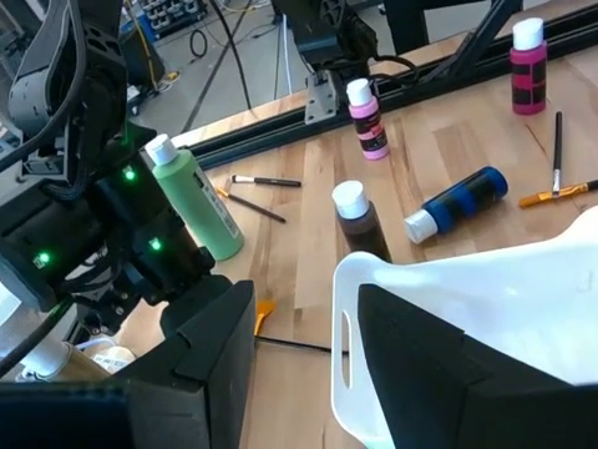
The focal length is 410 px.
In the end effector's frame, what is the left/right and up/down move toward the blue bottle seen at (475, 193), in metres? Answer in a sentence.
The gripper should go 0.179 m to the right and 0.042 m down.
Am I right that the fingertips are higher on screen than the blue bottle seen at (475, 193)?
No.
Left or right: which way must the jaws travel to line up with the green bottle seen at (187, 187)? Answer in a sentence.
I'd say left.
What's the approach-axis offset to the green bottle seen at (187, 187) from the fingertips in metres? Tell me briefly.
0.323 m or so.
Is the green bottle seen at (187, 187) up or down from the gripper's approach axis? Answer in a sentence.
The gripper should go down.
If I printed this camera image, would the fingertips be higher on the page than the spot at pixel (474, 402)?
Yes.
